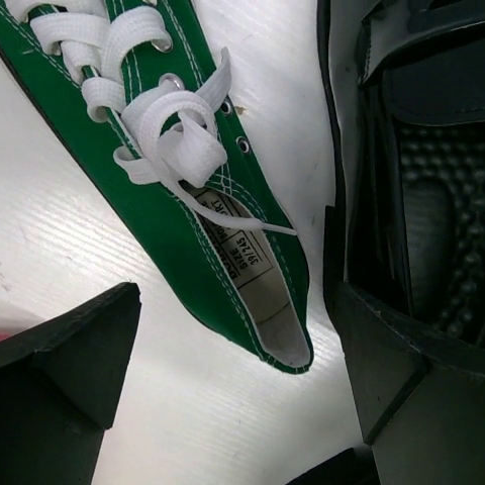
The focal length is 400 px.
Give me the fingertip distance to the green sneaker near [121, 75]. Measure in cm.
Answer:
8.3
